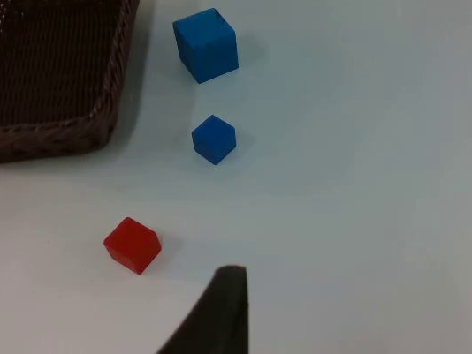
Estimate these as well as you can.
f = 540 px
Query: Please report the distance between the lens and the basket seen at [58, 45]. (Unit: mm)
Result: about 606 mm
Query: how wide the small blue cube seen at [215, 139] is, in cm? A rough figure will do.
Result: about 4 cm
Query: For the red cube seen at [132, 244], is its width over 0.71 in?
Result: yes
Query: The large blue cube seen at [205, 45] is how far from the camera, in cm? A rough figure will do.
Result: about 54 cm
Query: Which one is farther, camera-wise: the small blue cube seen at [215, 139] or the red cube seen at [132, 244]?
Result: the small blue cube
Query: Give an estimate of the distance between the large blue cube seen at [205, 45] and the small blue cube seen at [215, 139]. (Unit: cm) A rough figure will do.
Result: about 11 cm
